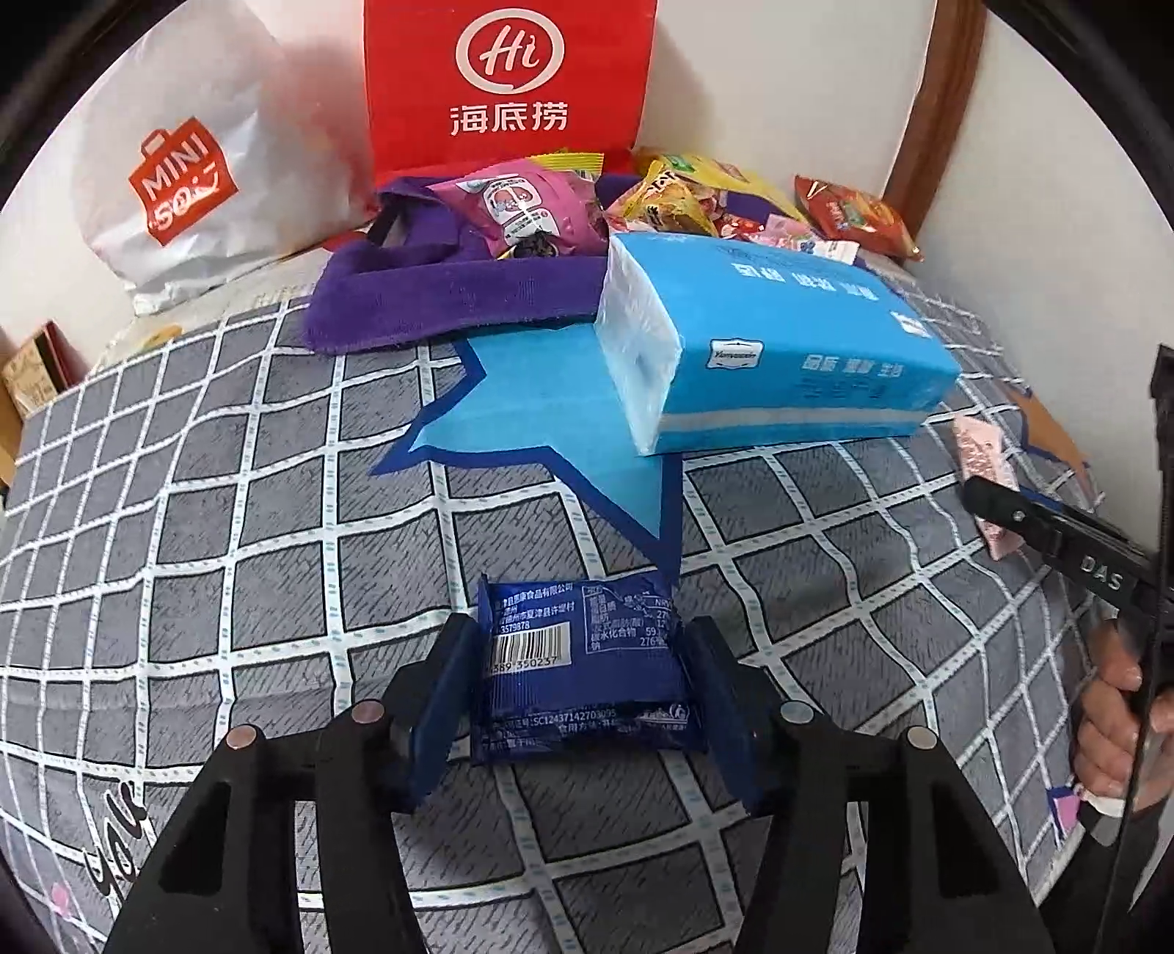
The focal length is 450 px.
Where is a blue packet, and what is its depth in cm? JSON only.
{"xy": [580, 664], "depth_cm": 10.2}
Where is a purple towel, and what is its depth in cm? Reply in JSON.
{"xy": [442, 282], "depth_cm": 17.5}
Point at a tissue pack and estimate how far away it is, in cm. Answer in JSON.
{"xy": [727, 343], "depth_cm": 12.6}
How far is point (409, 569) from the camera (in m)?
0.13
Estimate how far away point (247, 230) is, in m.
0.23
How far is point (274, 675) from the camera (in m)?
0.10
